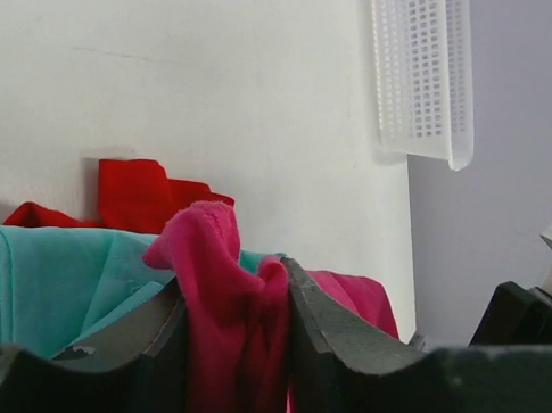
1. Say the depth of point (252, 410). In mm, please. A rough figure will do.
111 mm
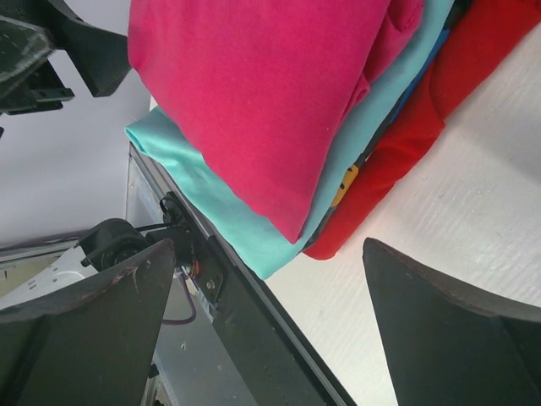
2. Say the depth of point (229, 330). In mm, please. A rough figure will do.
470 mm
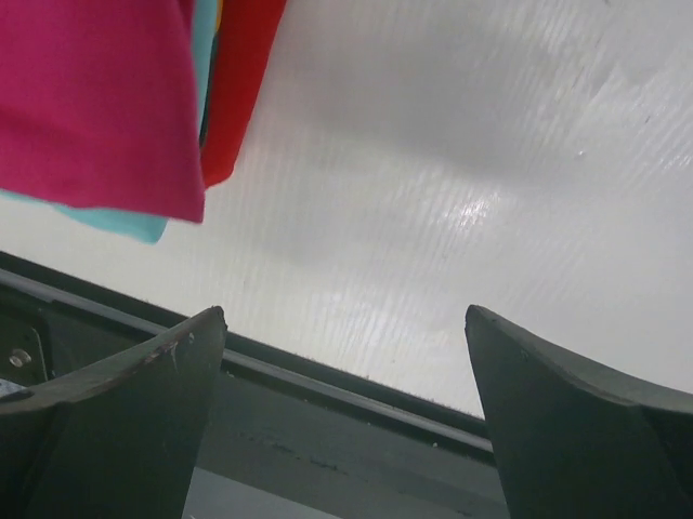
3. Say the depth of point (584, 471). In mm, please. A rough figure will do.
76 mm
